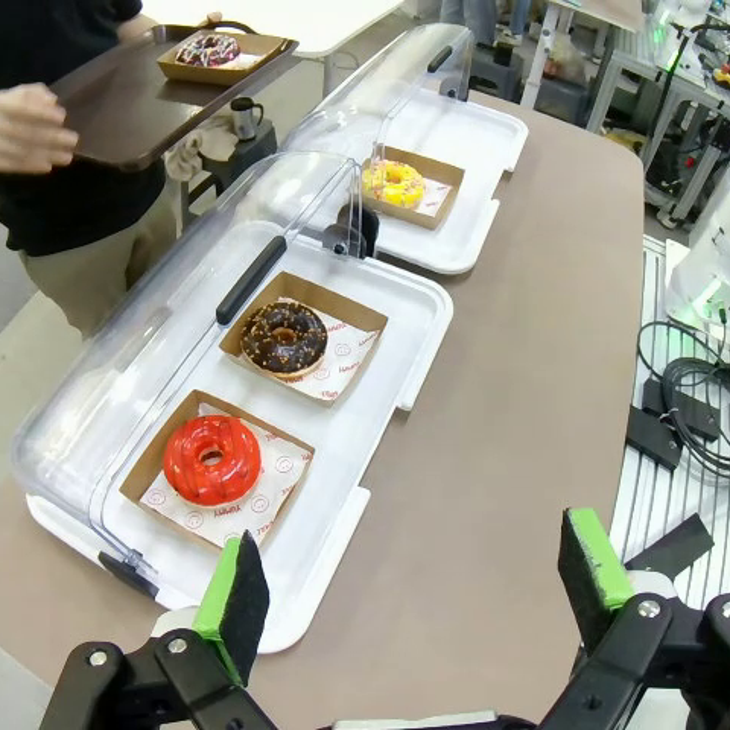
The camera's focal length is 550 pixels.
Prompt: If a loop walks image rows from top to bottom, which of the red donut at [212, 463] or the sprinkled donut at [215, 49] does it hit last?
Response: the red donut

Prompt: If rows were numbered upward starting from the bottom edge, which of the chocolate donut at [282, 338] or the sprinkled donut at [215, 49] would be in a higher-numbered row?
Response: the sprinkled donut

